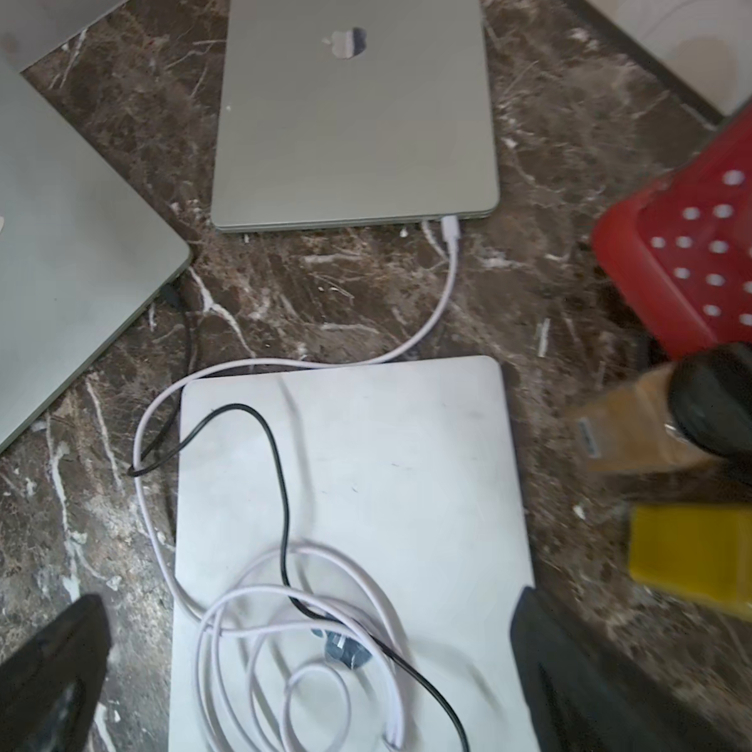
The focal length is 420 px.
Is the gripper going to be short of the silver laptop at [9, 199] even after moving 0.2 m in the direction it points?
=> yep
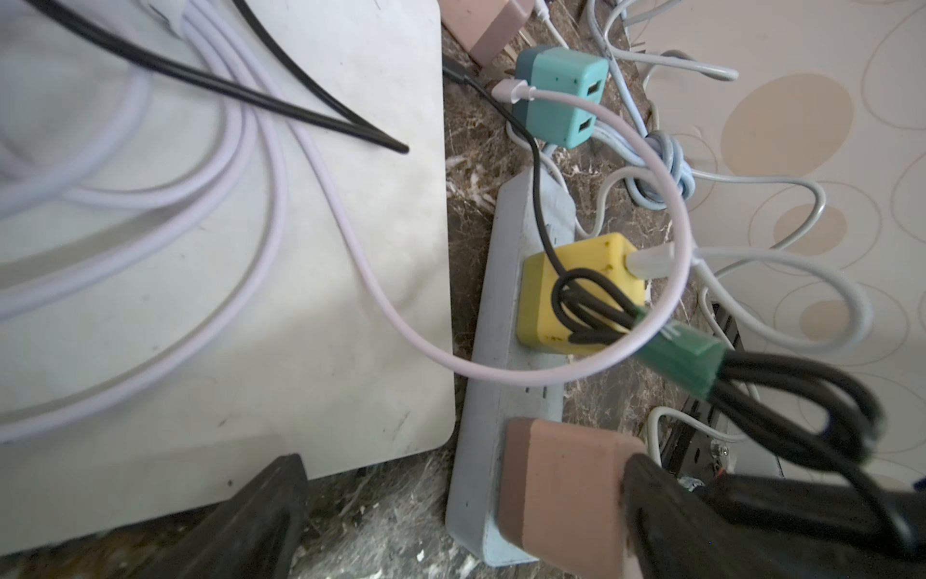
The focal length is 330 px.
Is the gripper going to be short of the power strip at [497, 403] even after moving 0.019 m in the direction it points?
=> yep
